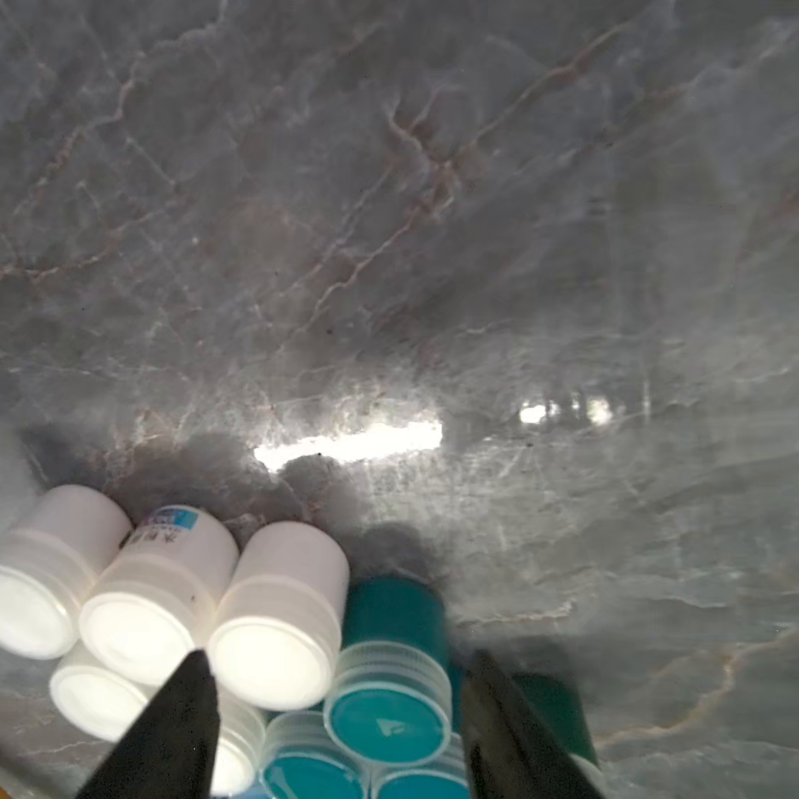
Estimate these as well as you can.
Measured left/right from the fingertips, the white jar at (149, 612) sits 5 centimeters to the left.
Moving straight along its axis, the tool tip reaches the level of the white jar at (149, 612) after 2 centimeters.
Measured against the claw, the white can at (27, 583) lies left.
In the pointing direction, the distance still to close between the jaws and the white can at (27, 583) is 3 centimeters.
